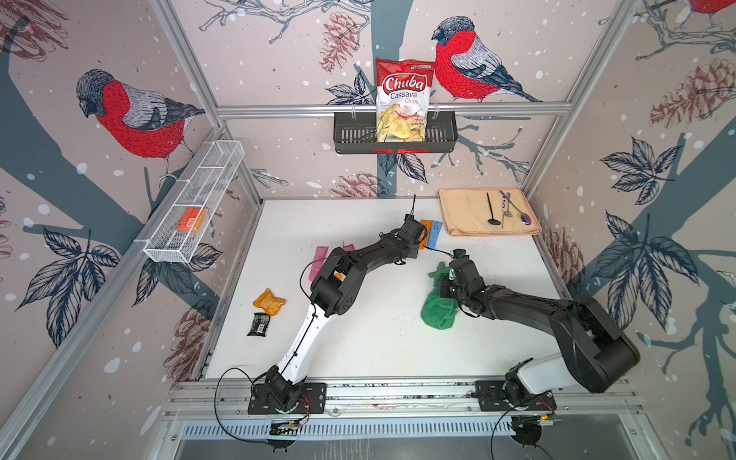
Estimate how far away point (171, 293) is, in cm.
77.5
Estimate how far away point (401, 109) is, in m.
0.86
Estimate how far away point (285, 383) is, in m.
0.64
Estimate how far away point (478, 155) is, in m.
1.15
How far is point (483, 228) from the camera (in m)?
1.12
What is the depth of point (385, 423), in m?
0.72
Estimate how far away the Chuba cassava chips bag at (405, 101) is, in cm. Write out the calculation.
Opposite edges: (405, 60), (405, 142)
Physical size ≈ 24.9 cm
Apparent size = 142 - 60 = 82 px
Focal length ≈ 280 px
Distance from the camera = focal length * physical size / apparent size = 280 * 24.9 / 82 = 85.0 cm
